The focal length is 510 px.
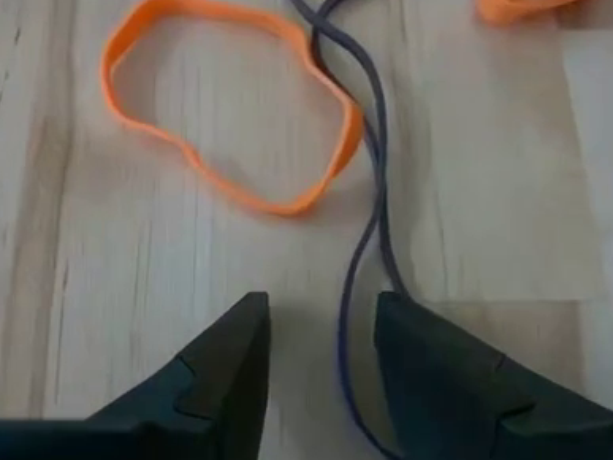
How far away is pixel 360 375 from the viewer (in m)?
0.10

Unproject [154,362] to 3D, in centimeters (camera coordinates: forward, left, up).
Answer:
(10.0, 3.0, -2.6)

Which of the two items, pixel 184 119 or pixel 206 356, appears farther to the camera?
pixel 184 119

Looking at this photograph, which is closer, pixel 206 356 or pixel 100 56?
pixel 206 356

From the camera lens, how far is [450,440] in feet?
0.24

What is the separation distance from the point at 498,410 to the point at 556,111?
0.08 meters

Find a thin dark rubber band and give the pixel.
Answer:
(380, 129)

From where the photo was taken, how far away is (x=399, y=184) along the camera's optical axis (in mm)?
113

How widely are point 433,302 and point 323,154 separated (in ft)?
0.13

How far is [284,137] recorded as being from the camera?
114 mm

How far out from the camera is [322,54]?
120 millimetres

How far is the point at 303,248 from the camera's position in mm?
108

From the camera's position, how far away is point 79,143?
111 millimetres

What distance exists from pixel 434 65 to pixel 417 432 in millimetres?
81

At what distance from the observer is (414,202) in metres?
0.11

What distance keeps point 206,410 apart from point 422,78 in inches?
3.60

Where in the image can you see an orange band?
[232,105]

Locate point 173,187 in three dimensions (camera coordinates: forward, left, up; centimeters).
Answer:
(11.0, 2.9, 0.9)
